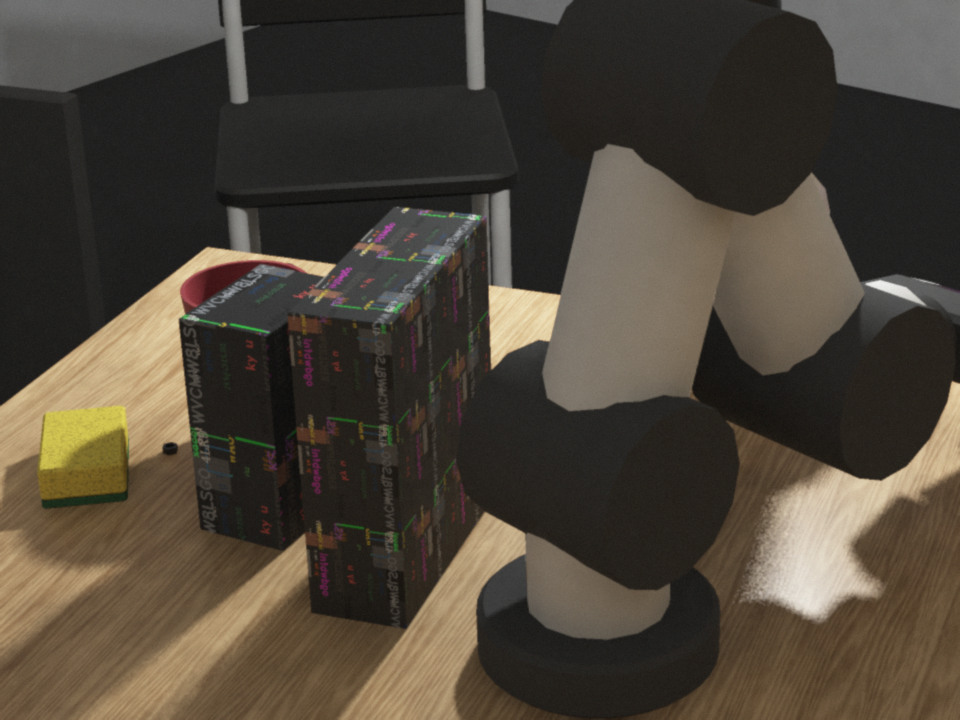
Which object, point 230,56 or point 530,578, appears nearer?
point 530,578

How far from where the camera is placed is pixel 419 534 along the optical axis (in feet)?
3.939

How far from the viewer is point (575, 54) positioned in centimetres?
106.1

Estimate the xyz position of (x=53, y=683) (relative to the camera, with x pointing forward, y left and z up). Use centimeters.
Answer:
(116.2, 24.3, -18.4)

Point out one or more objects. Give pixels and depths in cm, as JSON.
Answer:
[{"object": "box", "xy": [246, 407], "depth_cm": 124.7}]

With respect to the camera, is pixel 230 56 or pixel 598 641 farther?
pixel 230 56

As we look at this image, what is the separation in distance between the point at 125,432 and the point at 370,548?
27.7 cm

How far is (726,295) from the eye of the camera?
3.687ft

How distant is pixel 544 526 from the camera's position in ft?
3.580

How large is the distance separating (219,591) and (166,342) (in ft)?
1.198

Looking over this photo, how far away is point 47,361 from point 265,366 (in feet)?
5.844

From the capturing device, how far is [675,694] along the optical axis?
1.119m

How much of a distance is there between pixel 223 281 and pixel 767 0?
16.32 inches

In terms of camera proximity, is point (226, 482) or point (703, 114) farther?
point (226, 482)

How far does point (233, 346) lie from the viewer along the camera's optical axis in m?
1.232

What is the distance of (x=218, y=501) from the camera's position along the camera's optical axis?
4.238 ft

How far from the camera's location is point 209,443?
1.275 meters

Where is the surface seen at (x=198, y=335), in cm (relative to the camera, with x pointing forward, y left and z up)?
(124.2, 17.1, 1.5)
